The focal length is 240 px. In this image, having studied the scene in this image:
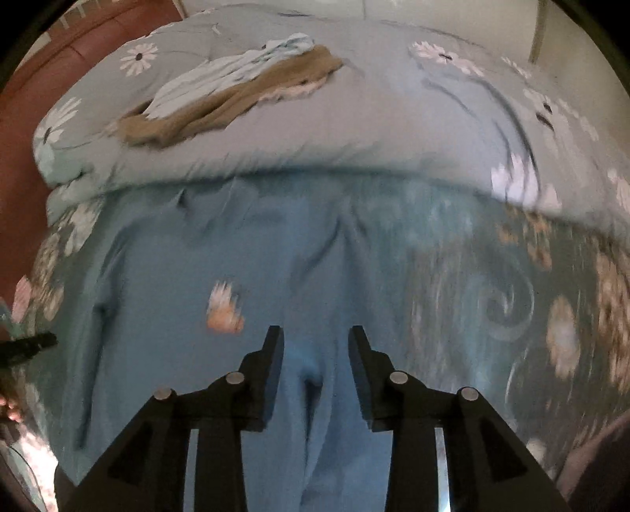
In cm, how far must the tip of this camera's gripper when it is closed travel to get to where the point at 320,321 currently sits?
7.0

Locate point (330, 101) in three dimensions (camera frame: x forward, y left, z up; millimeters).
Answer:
(258, -22, 216)

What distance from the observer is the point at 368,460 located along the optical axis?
141 millimetres

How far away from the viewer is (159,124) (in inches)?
10.61

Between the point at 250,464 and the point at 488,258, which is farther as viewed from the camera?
the point at 488,258

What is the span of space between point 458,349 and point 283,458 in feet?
0.56

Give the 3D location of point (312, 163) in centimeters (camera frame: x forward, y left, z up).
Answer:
(26.5, 0.2, 12.4)

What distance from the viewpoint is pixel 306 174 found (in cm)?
27.1

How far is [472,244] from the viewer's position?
0.659 ft

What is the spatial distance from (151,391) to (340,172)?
1.076ft

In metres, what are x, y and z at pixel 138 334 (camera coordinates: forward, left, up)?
(0.221, 0.207, -0.078)

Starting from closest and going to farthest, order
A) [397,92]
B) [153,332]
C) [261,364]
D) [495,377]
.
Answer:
[261,364] → [495,377] → [153,332] → [397,92]

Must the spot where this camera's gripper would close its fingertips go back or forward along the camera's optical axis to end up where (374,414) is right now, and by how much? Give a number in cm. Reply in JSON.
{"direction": "back", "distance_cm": 6.2}

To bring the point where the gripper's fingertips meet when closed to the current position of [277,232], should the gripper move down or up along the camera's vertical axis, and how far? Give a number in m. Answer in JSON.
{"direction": "up", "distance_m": 0.074}

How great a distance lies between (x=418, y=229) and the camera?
0.717ft

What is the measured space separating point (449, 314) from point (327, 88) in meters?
0.33

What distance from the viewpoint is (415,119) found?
0.749 feet

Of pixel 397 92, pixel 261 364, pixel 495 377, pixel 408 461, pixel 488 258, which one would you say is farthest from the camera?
pixel 397 92

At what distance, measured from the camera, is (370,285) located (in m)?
0.20

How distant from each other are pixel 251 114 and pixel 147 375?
354 millimetres

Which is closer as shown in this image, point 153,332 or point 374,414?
point 374,414

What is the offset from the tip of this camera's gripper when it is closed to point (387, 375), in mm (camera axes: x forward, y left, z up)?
(-49, -27, -4)

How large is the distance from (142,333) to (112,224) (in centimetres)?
24.1

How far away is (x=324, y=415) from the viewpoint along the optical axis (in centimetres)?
16.4

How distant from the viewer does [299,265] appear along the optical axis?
0.22m

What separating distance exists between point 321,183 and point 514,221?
234 millimetres
